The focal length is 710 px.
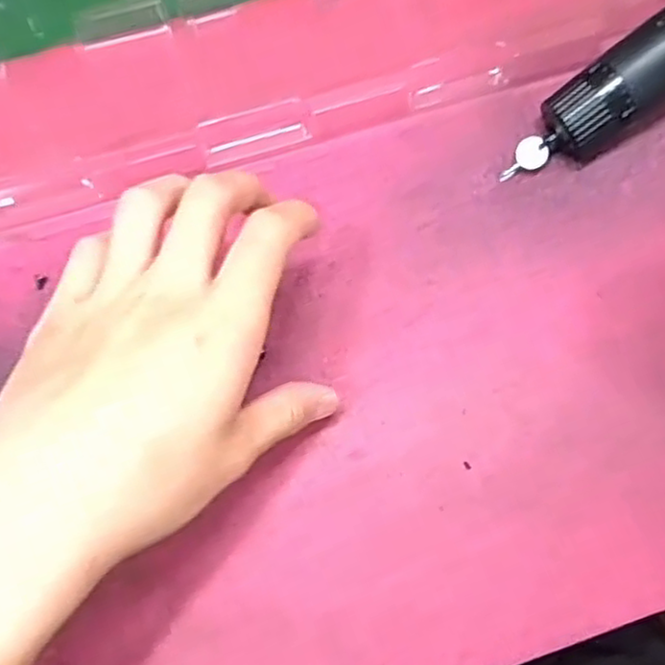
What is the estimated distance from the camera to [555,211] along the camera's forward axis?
331mm

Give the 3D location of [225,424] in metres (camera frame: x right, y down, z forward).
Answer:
(-0.034, 0.030, 0.232)

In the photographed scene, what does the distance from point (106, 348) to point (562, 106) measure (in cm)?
22.8

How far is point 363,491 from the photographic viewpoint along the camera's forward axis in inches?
11.45

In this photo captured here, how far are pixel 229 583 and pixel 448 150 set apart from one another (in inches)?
8.55

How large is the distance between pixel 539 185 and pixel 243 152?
140 millimetres

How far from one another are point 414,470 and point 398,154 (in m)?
0.148

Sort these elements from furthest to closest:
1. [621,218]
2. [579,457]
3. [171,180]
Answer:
[621,218], [579,457], [171,180]

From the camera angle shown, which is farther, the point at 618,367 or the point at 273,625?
the point at 618,367

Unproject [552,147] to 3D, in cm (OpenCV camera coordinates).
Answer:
(10.4, -8.6, 33.1)

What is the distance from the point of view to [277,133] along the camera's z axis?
338 millimetres

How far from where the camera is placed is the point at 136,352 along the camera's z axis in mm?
219

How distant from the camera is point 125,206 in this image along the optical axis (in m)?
0.251

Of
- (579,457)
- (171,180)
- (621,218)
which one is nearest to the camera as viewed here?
(171,180)

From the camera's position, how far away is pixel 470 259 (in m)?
0.322

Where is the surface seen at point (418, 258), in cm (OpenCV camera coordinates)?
(4.0, -3.3, 32.2)

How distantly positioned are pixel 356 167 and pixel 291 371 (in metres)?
0.102

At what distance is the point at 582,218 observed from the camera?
0.328 m

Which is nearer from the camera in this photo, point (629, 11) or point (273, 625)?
point (273, 625)

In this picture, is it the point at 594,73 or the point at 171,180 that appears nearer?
the point at 171,180

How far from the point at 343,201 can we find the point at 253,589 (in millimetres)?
174

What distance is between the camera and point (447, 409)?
30.0 centimetres

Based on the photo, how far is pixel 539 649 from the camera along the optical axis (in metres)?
0.268
